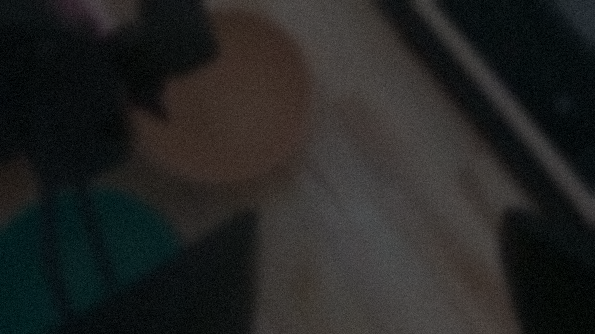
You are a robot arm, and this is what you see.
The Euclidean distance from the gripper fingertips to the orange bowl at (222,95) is 16.7 in.
